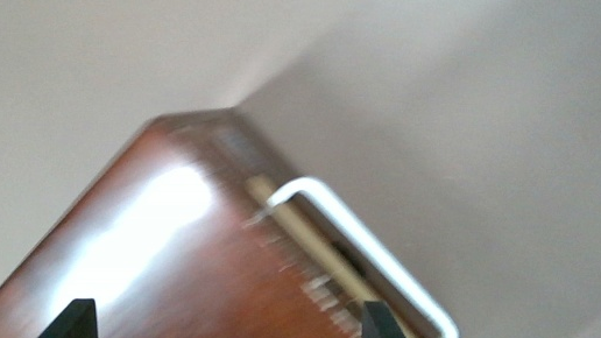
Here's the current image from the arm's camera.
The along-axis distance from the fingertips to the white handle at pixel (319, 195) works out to 15.7 centimetres.
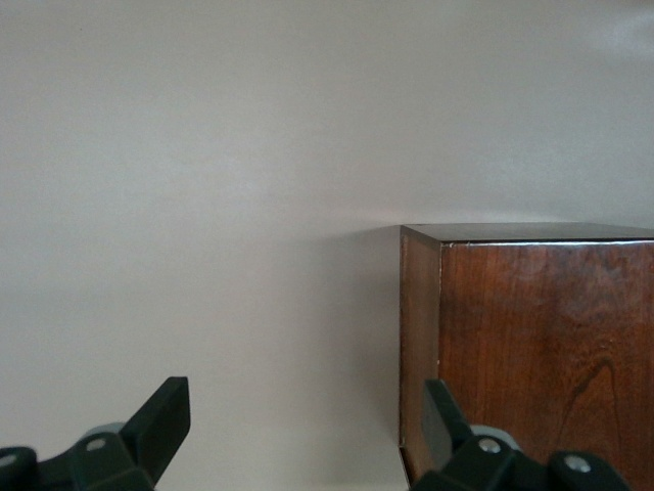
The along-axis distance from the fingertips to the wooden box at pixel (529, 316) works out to 20.1 centimetres.
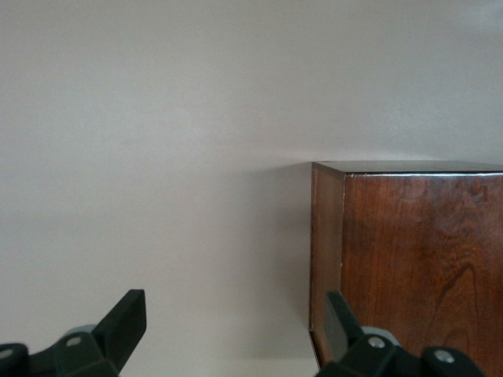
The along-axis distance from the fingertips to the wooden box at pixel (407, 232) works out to 20.5 centimetres.
